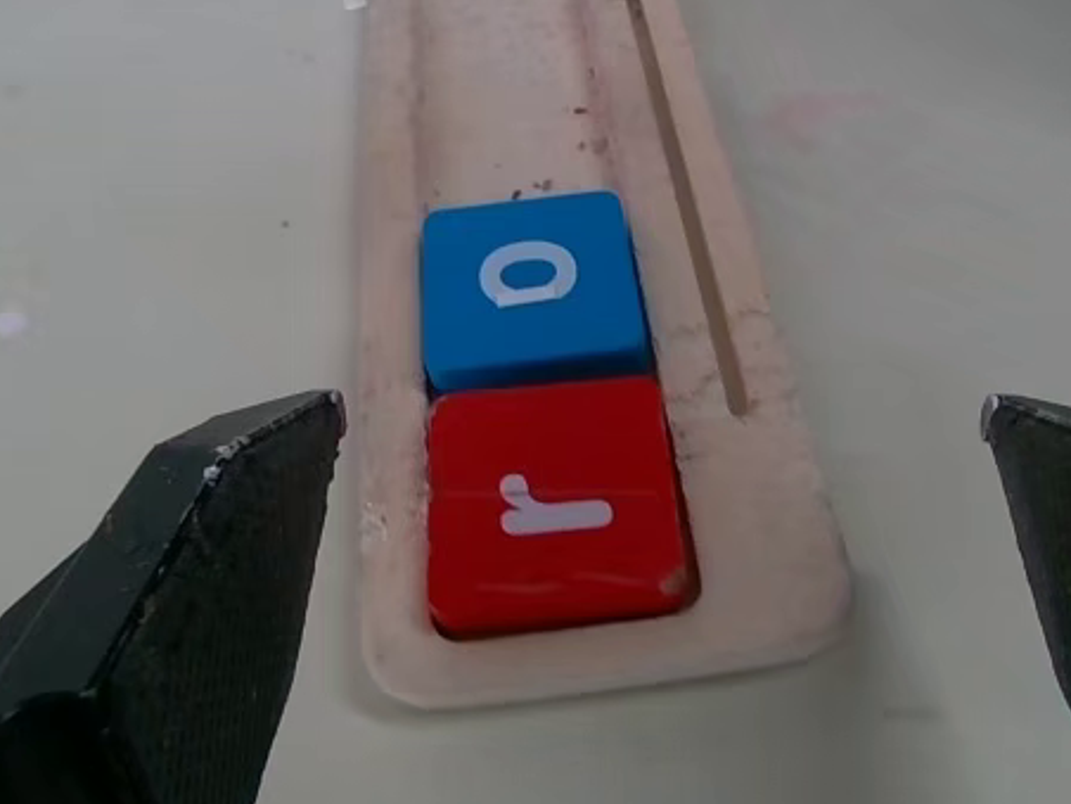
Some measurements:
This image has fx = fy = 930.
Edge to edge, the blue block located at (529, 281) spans 29 millimetres.
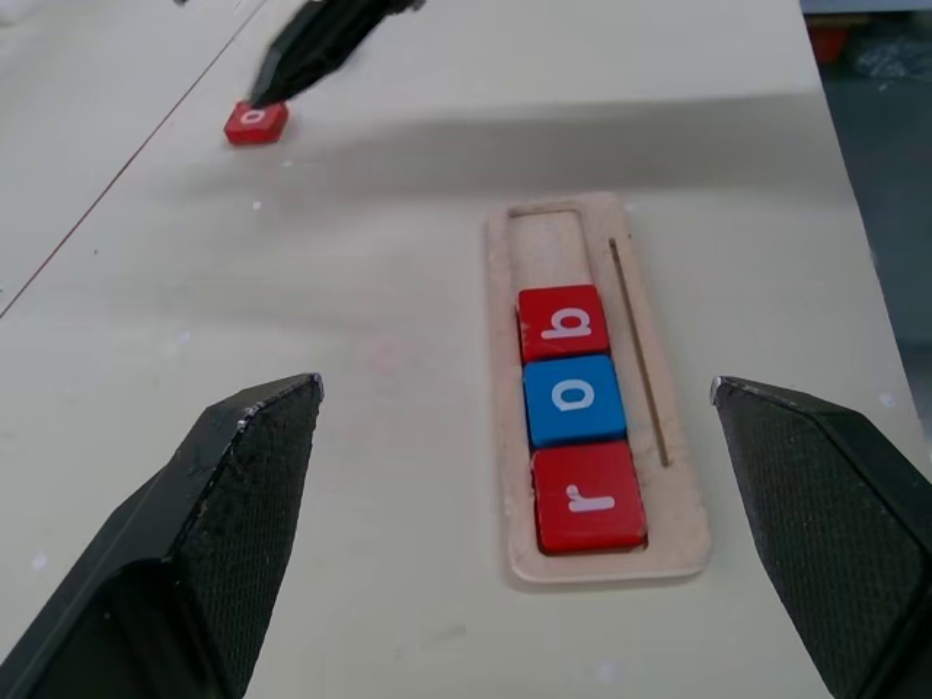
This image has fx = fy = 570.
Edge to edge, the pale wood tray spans 61 millimetres.
